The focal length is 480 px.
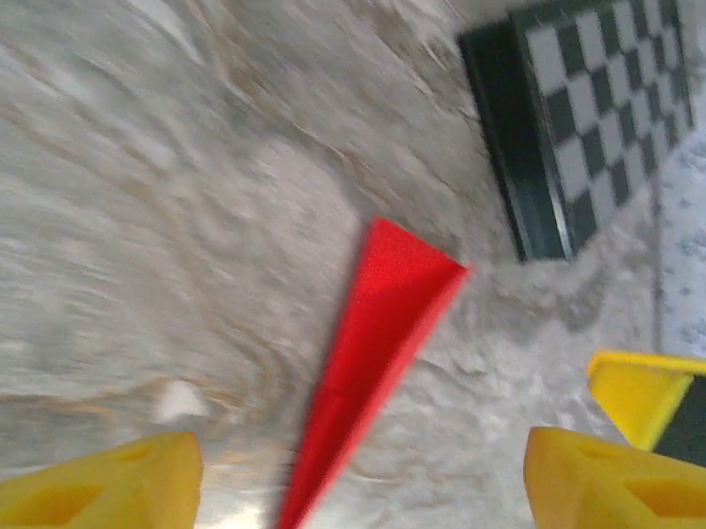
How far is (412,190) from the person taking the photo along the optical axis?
0.302 meters

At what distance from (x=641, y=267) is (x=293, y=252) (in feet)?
1.604

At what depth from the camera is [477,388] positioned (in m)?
0.343

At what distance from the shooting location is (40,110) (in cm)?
17.3

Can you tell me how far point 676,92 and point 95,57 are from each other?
1.879 ft

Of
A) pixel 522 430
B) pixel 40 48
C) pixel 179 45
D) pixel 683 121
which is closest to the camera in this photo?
pixel 40 48

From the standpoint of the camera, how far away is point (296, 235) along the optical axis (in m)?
0.245

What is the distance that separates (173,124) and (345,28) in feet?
0.395

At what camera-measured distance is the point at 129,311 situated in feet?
0.628

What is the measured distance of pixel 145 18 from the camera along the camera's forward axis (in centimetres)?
19.8

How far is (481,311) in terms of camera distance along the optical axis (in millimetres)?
348

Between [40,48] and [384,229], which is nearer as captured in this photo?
[40,48]

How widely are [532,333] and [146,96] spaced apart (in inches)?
13.02

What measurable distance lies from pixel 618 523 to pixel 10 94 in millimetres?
210

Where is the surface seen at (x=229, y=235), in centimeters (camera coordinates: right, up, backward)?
(-5.7, 1.3, -22.1)

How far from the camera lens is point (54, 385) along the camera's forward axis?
0.569 feet

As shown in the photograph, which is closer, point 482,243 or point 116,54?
point 116,54

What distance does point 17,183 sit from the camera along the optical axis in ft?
0.552

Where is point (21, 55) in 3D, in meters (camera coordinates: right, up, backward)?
(-0.118, 0.074, -0.170)

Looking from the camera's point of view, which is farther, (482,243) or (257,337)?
(482,243)

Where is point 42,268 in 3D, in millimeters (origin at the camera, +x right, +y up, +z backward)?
(-113, -2, -172)

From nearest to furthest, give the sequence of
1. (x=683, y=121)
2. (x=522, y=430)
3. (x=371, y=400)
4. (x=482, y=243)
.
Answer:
1. (x=371, y=400)
2. (x=482, y=243)
3. (x=522, y=430)
4. (x=683, y=121)

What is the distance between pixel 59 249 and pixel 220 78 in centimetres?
10.2
